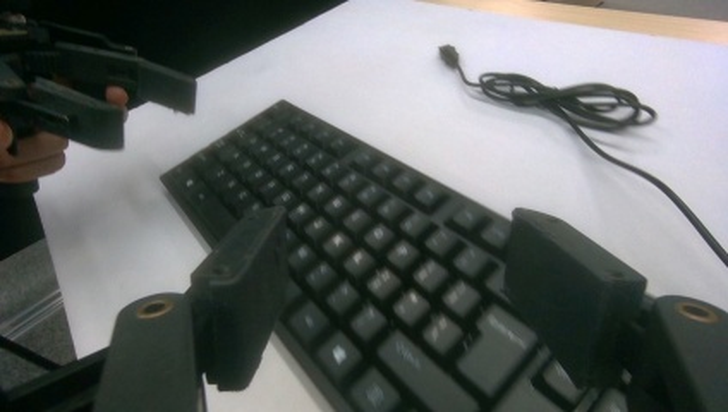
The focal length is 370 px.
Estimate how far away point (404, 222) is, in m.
0.209
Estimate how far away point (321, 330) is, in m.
0.176
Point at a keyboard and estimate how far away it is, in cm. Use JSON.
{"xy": [406, 335], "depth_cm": 16.8}
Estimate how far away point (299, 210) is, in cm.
23.4
